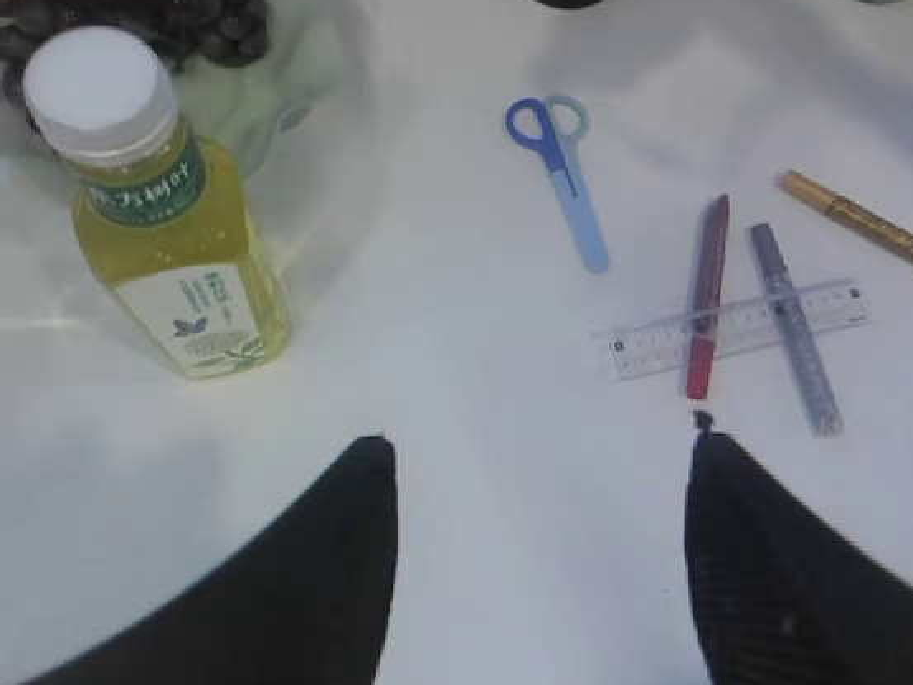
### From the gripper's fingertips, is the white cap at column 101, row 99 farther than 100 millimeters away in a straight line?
Yes

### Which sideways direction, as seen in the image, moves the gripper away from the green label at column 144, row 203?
right

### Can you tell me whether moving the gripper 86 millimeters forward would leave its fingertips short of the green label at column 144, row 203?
Yes

